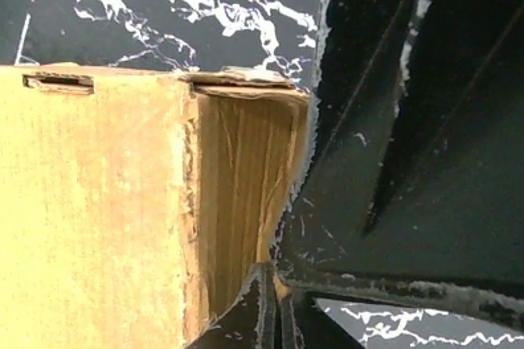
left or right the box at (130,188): left
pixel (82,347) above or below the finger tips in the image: below
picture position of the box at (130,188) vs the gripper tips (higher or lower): higher
